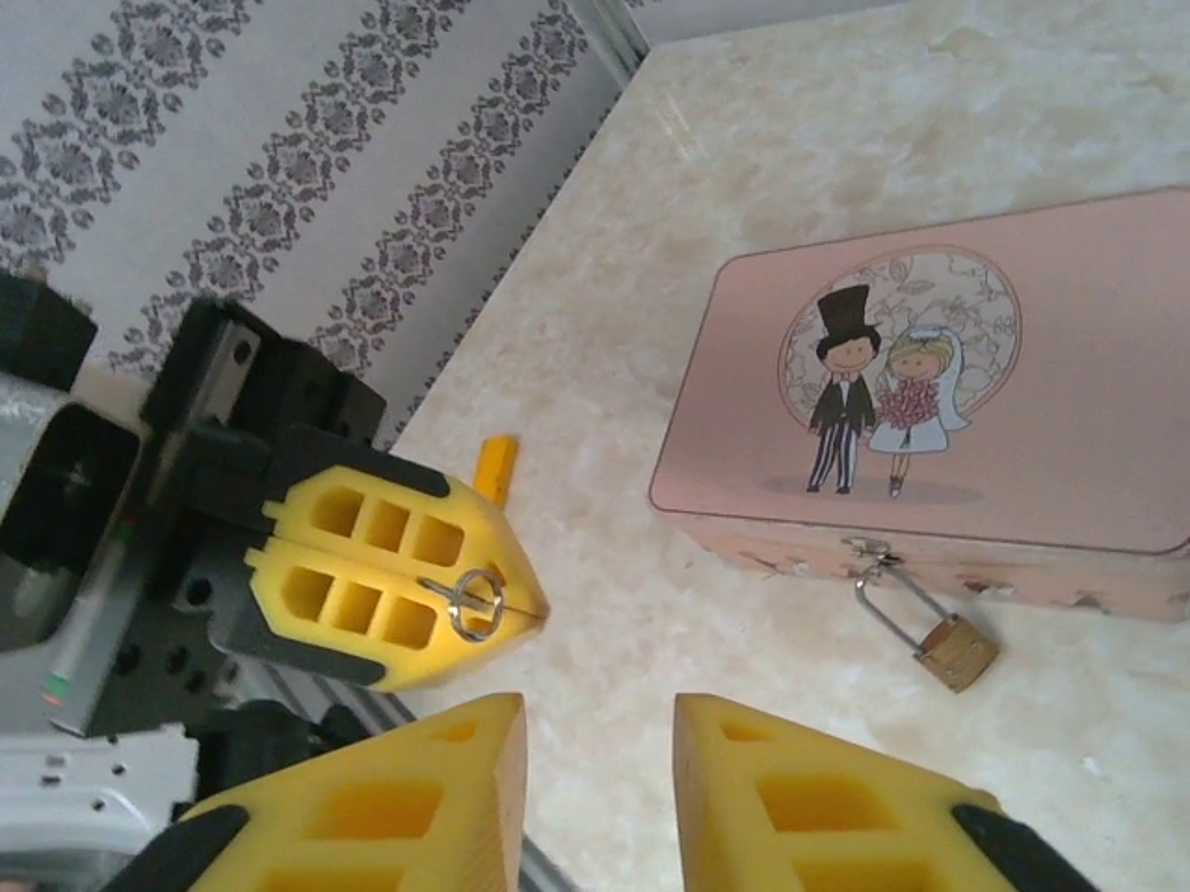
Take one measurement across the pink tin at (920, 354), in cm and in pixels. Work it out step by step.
Physical size ~ 18.3 cm
Edge pixels: (920, 229), (920, 580)
Size in pixels = 580 - 229 = 351 px
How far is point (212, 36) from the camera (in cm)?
60.1
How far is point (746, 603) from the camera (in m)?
0.439
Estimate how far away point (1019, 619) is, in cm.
35.2
